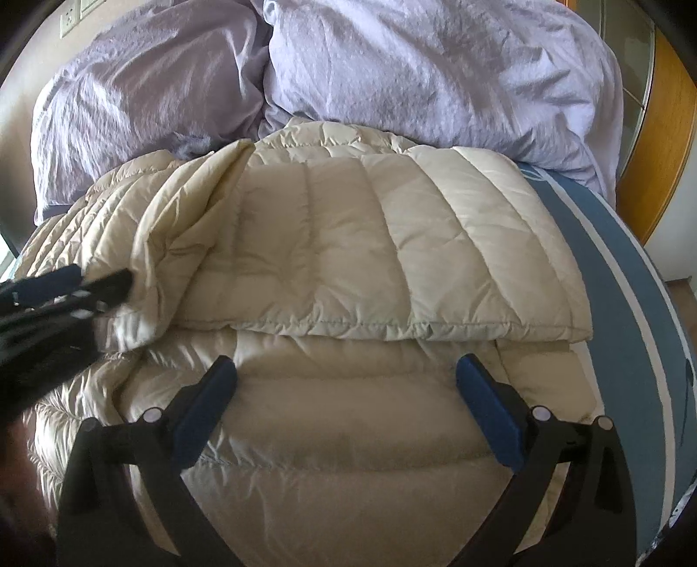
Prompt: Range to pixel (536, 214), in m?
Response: 0.142 m

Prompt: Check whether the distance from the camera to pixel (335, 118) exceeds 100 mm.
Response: Yes

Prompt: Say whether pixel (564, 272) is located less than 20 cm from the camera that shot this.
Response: Yes

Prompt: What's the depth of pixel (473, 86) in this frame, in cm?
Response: 22.1 cm

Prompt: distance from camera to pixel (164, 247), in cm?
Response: 11.5 cm

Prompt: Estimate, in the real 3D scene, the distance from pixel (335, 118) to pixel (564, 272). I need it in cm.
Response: 28.1 cm

